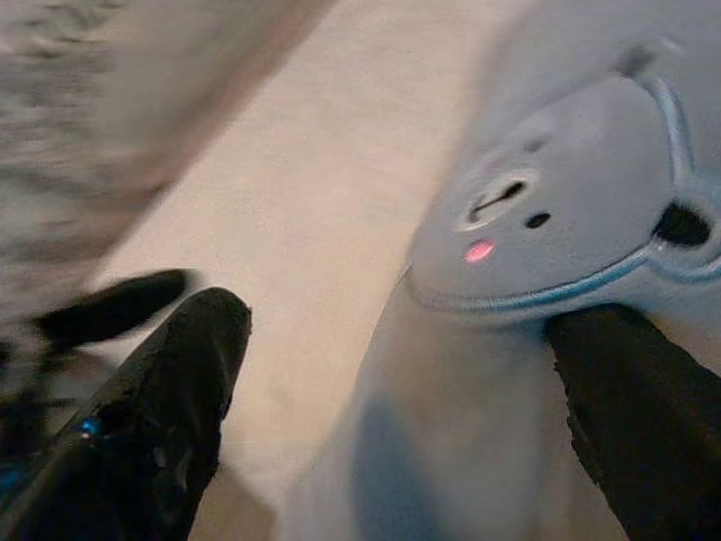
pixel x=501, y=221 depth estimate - 11.4 centimetres
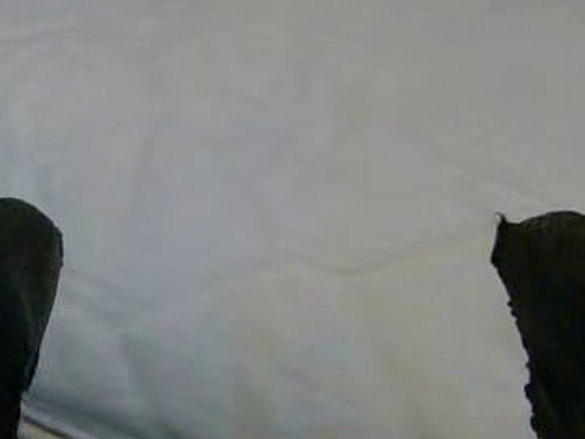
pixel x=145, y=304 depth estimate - 32.2 centimetres
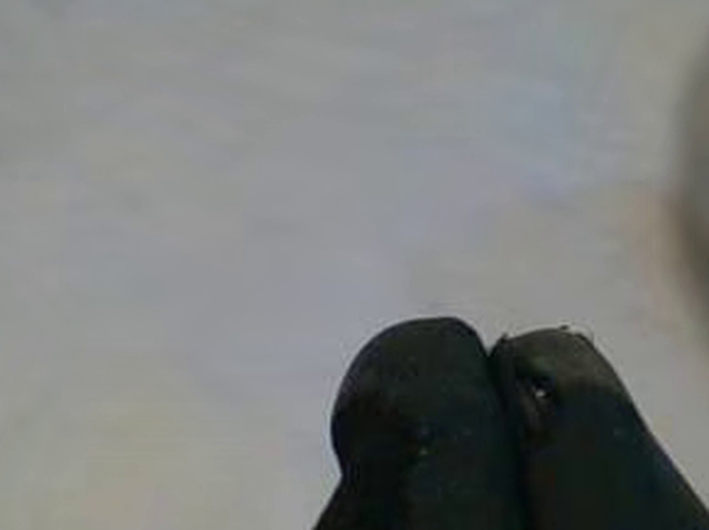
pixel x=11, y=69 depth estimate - 70.5 centimetres
